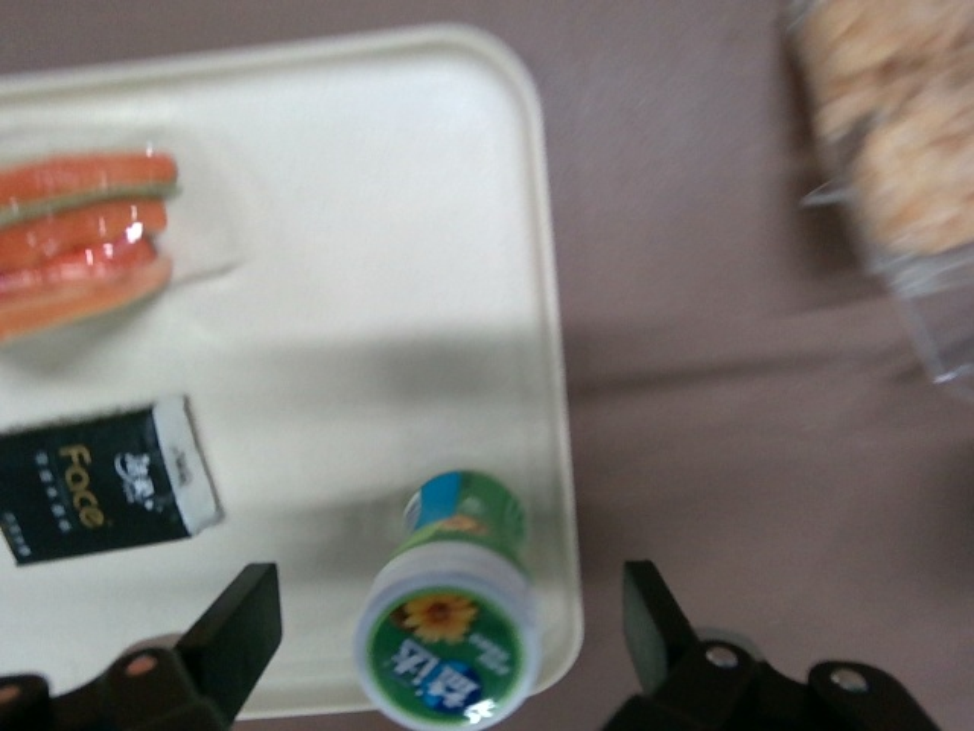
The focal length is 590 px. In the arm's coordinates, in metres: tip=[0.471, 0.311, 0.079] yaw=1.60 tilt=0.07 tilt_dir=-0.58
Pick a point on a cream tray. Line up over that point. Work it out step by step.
Cream tray: at (382, 229)
Spot straight below the gripper: (479, 456)
Offset right in the image ≈ -0.034 m
Offset up in the image ≈ 0.092 m
Image right, in the arm's axes = (cos(yaw), sin(yaw)) = (cos(1.60), sin(1.60)) = (-0.029, 1.000)
Image up, in the arm's axes = (-sin(yaw), cos(yaw)) = (-1.000, -0.029)
Move = offset right × image right + offset up × image up = -0.034 × (-0.029, 1.000) + 0.092 × (-1.000, -0.029) = (-0.091, -0.037) m
Target = tip + move = (0.471, 0.311) + (-0.091, -0.037) = (0.380, 0.274) m
Distance to move = √((-0.091)² + (-0.037)²) = 0.098 m
Already lined up (within 0.02 m)? 0.098 ≥ 0.02, so no
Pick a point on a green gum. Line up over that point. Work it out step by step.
Green gum: at (446, 619)
Spot straight below the gripper: (479, 456)
Offset right in the image ≈ -0.004 m
Offset up in the image ≈ -0.020 m
Image right, in the arm's axes = (cos(yaw), sin(yaw)) = (cos(1.60), sin(1.60)) = (-0.029, 1.000)
Image up, in the arm's axes = (-sin(yaw), cos(yaw)) = (-1.000, -0.029)
Move = offset right × image right + offset up × image up = -0.004 × (-0.029, 1.000) + (-0.020) × (-1.000, -0.029) = (0.020, -0.003) m
Target = tip + move = (0.471, 0.311) + (0.020, -0.003) = (0.491, 0.308) m
Distance to move = √(0.020² + (-0.003)²) = 0.02022 m
Already lined up (within 0.02 m)? 0.02022 ≥ 0.02, so no
